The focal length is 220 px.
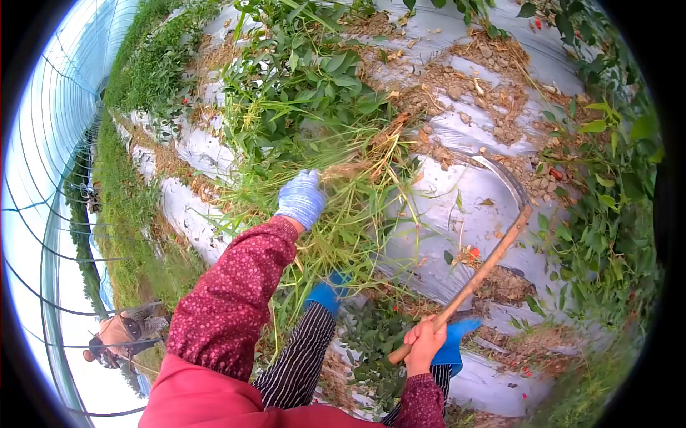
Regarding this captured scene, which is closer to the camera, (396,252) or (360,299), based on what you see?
(396,252)

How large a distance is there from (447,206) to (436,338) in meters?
0.338

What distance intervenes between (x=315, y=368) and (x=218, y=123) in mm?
1081

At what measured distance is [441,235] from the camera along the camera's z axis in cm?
53.3

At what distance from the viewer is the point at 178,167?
1293 millimetres

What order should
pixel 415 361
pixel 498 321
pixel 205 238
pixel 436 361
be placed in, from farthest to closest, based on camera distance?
pixel 205 238
pixel 498 321
pixel 436 361
pixel 415 361

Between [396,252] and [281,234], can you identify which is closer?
[281,234]

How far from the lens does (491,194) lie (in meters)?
0.478

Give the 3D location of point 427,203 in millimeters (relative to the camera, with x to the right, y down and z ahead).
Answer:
(248, -25, 563)

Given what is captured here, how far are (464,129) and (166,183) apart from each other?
1.886 metres

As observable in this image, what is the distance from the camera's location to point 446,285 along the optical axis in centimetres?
58.7

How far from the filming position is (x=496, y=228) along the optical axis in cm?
47.7

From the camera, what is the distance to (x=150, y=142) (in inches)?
63.75

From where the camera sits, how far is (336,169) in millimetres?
386

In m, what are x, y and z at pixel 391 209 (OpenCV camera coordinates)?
(0.154, -0.007, 0.603)

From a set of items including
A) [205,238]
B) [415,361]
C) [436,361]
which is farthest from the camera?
[205,238]

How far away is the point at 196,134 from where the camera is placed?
3.259 feet

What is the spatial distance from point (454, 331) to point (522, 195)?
0.484 meters

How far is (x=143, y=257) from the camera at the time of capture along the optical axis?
123.1 centimetres

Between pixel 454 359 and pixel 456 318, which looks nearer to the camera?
pixel 454 359

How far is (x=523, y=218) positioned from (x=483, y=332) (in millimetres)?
552

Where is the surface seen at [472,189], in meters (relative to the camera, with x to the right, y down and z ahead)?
(0.359, -0.061, 0.500)

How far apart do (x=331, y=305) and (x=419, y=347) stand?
0.370 m
